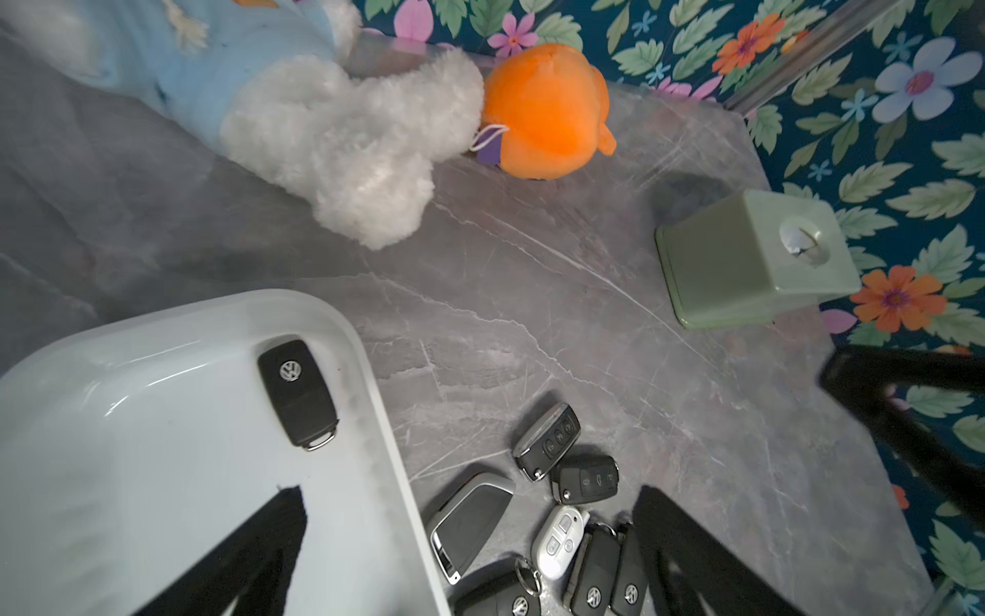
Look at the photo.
1. To touch the white plush bear at (234, 67) and then the small black plastic car key at (593, 574), should the gripper travel to the left or right?
right
2. To remove the white plush bear at (234, 67) from the shot by discarding one half, right or left, which half goes?
left
